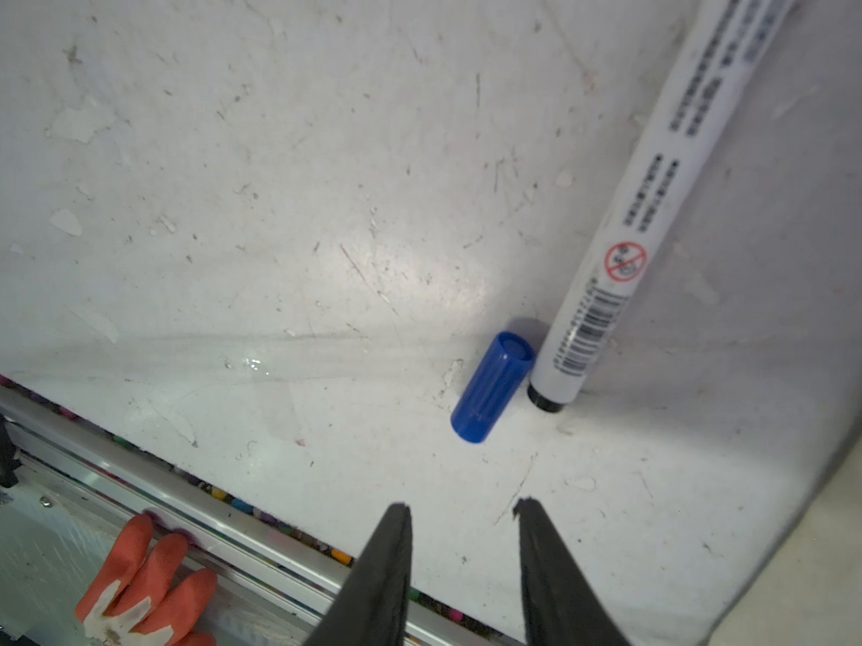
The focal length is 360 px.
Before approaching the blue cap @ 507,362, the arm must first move 1.3 cm right and 3.2 cm up.
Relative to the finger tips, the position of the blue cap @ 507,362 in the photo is higher.
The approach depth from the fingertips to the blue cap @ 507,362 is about 2.3 cm.
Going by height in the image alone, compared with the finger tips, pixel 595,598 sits lower.
